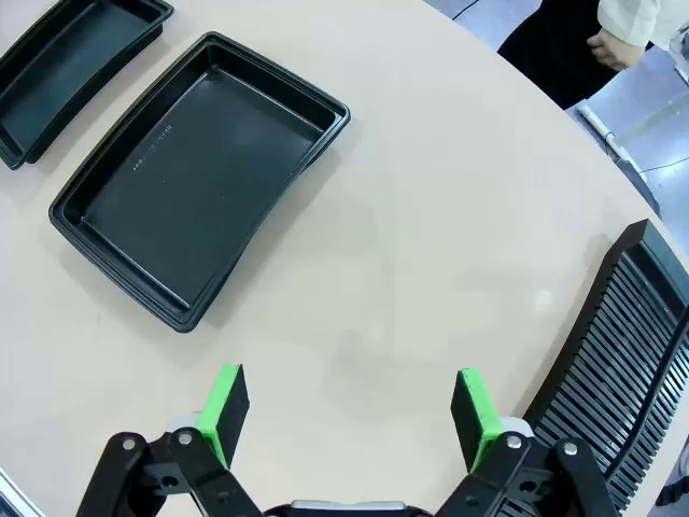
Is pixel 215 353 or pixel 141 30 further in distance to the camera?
pixel 141 30

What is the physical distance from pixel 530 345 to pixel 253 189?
247mm

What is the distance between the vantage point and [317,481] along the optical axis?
0.244 m

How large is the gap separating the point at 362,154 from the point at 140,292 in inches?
7.35

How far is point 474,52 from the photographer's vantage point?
1.056ft

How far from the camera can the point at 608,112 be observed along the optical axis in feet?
4.765

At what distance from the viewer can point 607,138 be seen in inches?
55.94

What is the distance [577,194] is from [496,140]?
97 mm

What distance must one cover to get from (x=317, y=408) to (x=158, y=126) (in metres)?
0.242

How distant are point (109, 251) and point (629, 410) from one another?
456mm

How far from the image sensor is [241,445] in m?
0.241

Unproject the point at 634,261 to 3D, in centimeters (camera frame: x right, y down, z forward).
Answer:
(26.8, -0.7, 28.4)

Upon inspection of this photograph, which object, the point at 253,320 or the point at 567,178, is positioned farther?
the point at 567,178

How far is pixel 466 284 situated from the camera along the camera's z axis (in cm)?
28.2

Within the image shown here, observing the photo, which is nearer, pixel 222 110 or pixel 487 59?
pixel 222 110

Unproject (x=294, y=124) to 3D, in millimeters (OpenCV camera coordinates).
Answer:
(-38, -111, 280)

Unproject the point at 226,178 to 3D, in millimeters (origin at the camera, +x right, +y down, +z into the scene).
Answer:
(-85, -66, 266)

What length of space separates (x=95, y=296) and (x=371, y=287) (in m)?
0.203

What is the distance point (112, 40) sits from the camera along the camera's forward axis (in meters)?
0.268

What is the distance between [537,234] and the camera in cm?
30.0

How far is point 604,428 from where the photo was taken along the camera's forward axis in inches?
10.30
